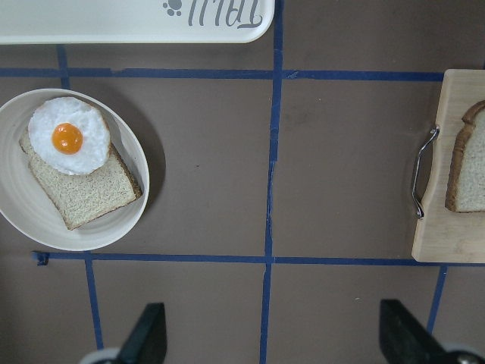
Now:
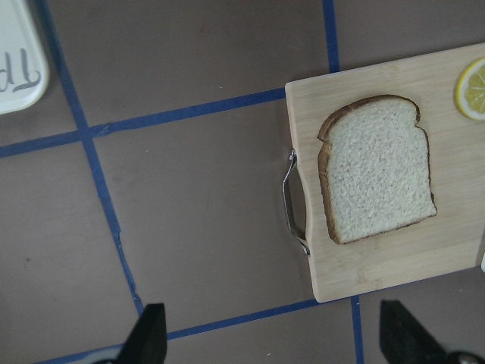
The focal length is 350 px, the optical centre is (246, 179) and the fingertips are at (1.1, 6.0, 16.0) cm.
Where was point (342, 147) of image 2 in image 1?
[482, 130]
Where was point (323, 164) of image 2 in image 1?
[462, 141]
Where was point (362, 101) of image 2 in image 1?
out of view
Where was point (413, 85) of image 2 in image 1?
out of view
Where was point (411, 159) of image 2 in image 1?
out of view
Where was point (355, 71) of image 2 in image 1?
out of view
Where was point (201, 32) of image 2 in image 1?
[393, 13]
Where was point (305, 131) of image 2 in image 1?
[453, 111]
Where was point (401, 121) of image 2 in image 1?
out of view
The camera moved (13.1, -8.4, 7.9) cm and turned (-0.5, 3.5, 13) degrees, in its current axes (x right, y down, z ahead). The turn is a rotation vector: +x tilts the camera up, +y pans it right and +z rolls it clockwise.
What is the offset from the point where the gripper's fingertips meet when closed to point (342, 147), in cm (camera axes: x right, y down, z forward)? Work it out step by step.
Same point in image 1: (482, 130)
Lens distortion: small
Without the rotation = (482, 130) rotated by (0.5, -3.5, -13) degrees = (436, 81)
Parallax in x = 436 - 342 = 94 px
Pixels from centre = 436 - 246 = 190 px
Depth = (focal length * move right - pixels from centre * move ahead) / parallax = (350 * 13.1 - 190 * 7.9) / 94 = (4585 - 1501) / 94 = 3084 / 94 = 32.8 cm
Right of the camera = (x - centre x) * depth / focal length = (342 - 246) * 32.8 / 350 = 9.0 cm
Down from the camera = (y - centre y) * depth / focal length = (147 - 179) * 32.8 / 350 = -3.0 cm
From the fingertips = (right, down, depth) - fingertips = (9.0, -3.0, 32.8) - (1.1, 6.0, 16.0) = (7.9, -9.0, 16.8) cm
Between the fingers? no
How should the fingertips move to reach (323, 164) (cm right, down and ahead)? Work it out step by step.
Same point in image 1: (462, 141)
Lens distortion: small
Without the rotation = (462, 141) rotated by (0.5, -3.5, -13) degrees = (420, 96)
Parallax in x = 420 - 323 = 97 px
Pixels from centre = 420 - 246 = 174 px
Depth = (focal length * move right - pixels from centre * move ahead) / parallax = (350 * 13.1 - 174 * 7.9) / 97 = (4585 - 1374.6) / 97 = 3210.4 / 97 = 33.1 cm
Right of the camera = (x - centre x) * depth / focal length = (323 - 246) * 33.1 / 350 = 7.3 cm
Down from the camera = (y - centre y) * depth / focal length = (164 - 179) * 33.1 / 350 = -1.4 cm
From the fingertips = (right, down, depth) - fingertips = (7.3, -1.4, 33.1) - (1.1, 6.0, 16.0) = (6.2, -7.4, 17.1) cm
Between the fingers? no
